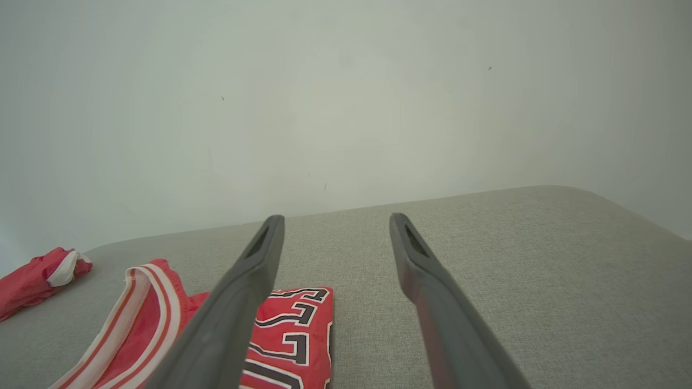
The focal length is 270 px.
the surface at (547, 351) camera range: 0.199 m
the surface at (101, 43) camera range: 0.583 m
the surface at (220, 347) vs the surface at (293, 84) nearer camera: The surface at (220, 347)
less depth (the surface at (470, 218) vs the surface at (412, 14)): The surface at (470, 218)
